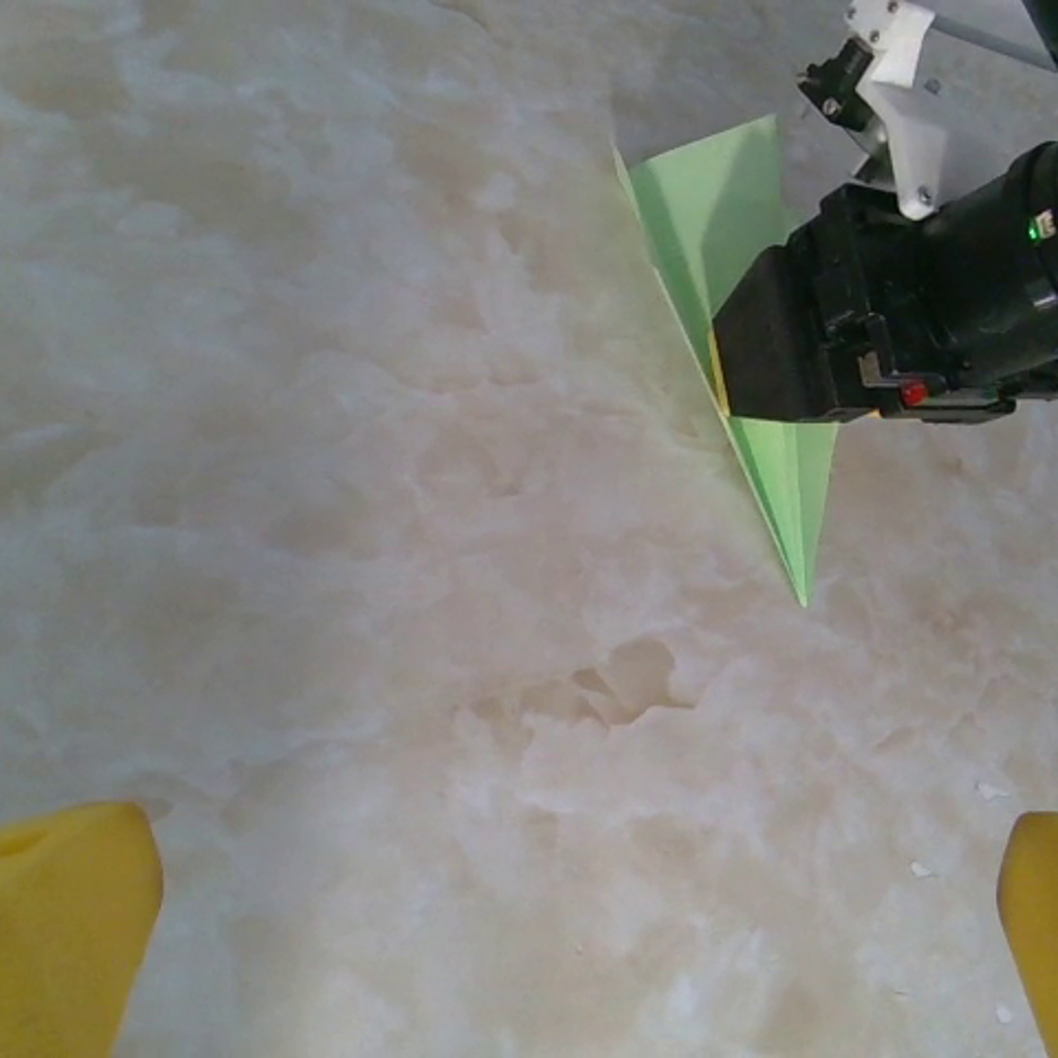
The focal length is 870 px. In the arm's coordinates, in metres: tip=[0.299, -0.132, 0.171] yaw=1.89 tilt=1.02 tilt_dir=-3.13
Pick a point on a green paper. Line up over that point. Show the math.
Green paper: pixel (706, 199)
Going straight down, the gripper lands at: (298, 932)
Offset right in the image ≈ 0.114 m
Offset up in the image ≈ 0.277 m
Image right, in the arm's axes = (cos(yaw), sin(yaw)) = (cos(1.89), sin(1.89)) = (-0.314, 0.949)
Image up, in the arm's axes = (-sin(yaw), cos(yaw)) = (-0.949, -0.314)
Move = offset right * image right + offset up * image up = 0.114 * (-0.314, 0.949) + 0.277 * (-0.949, -0.314) = (-0.299, 0.021) m
Goal = tip + move = (0.299, -0.132) + (-0.299, 0.021) = (0.000, -0.111) m
Length of the move = sqrt((-0.299)^2 + 0.021^2) = 0.300 m
Lined up already (within 0.02 m)? 0.300 >= 0.02, so no
